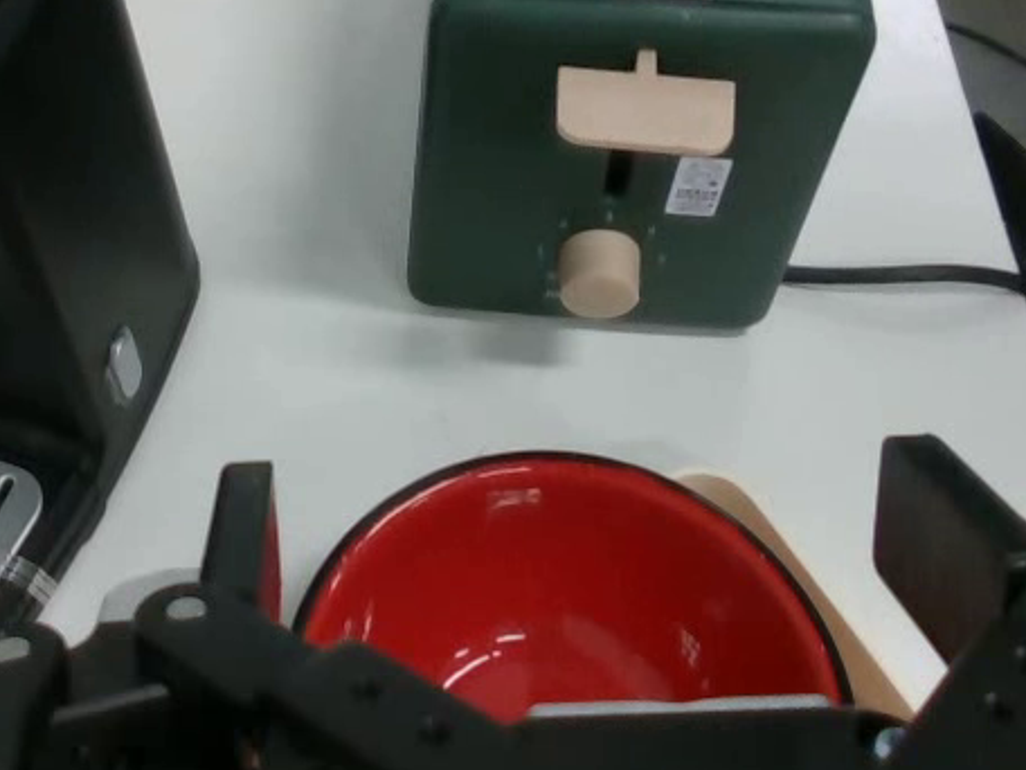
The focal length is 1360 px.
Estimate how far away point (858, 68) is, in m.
0.39
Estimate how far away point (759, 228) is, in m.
0.45
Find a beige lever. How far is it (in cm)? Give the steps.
Location: (640, 109)
Opposite edges: (559, 95), (734, 108)
Size in the image = √((734 − 559)² + (108 − 95)²) = 175 px
Actual size ≈ 4.9 cm
Distance = focal length × actual size ÷ size in the image = 1360 × 4.9 ÷ 175 = 38.1 cm
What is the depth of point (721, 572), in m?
0.41
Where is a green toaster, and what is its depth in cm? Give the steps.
Location: (649, 52)
Opposite edges: (431, 32), (863, 71)
Size in the image = √((863 − 431)² + (71 − 32)²) = 434 px
Actual size ≈ 12.4 cm
Distance = focal length × actual size ÷ size in the image = 1360 × 12.4 ÷ 434 = 38.9 cm
